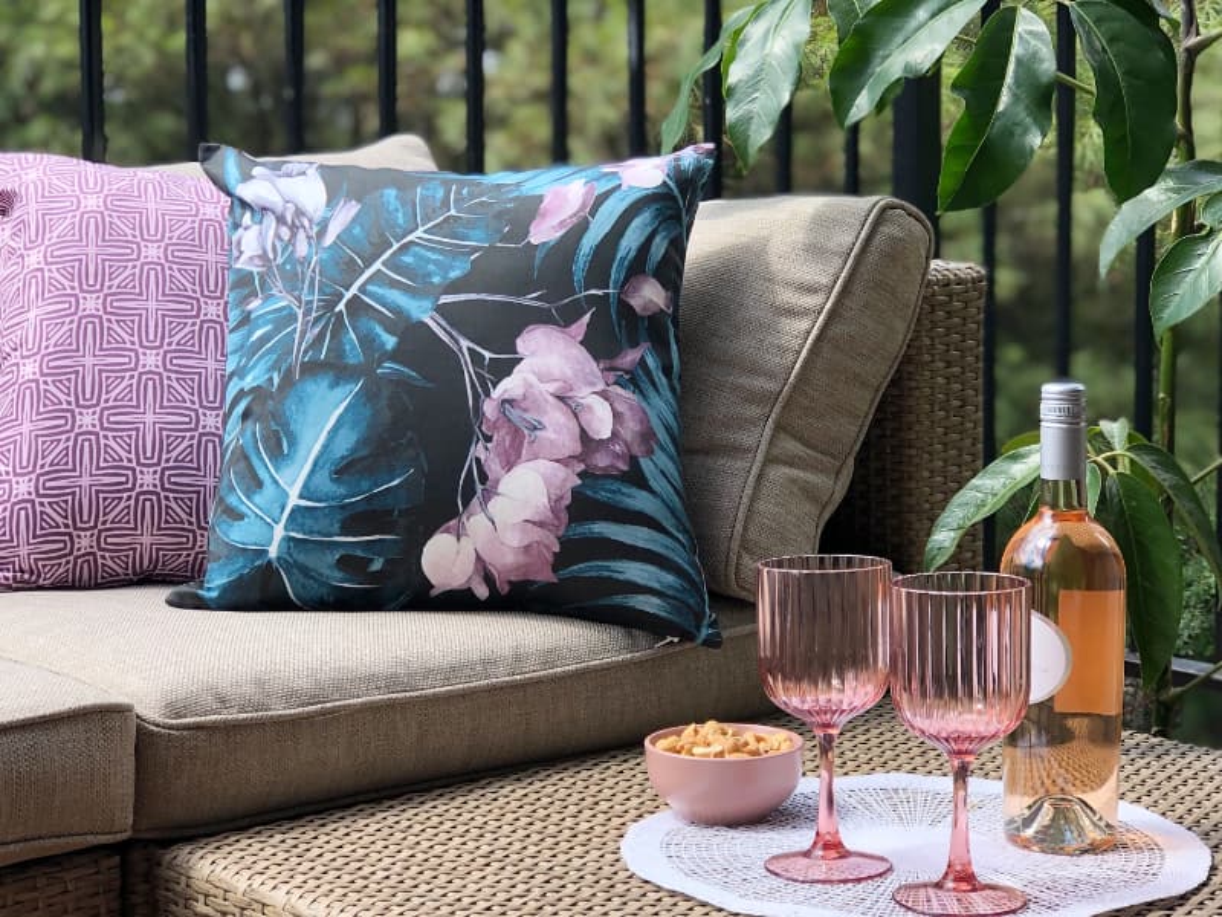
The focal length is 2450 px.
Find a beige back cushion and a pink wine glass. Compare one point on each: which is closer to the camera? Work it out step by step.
Beige back cushion: pixel (785, 364), depth ≈ 218.4 cm
Pink wine glass: pixel (824, 677), depth ≈ 154.4 cm
Compare the depths: 154.4 < 218.4
Answer: pink wine glass
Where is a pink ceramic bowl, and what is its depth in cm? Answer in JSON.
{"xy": [724, 780], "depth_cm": 168.5}
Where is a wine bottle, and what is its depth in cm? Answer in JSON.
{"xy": [1083, 644], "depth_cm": 157.3}
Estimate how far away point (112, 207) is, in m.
2.264
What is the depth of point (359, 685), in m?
1.871
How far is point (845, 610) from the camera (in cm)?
154.3
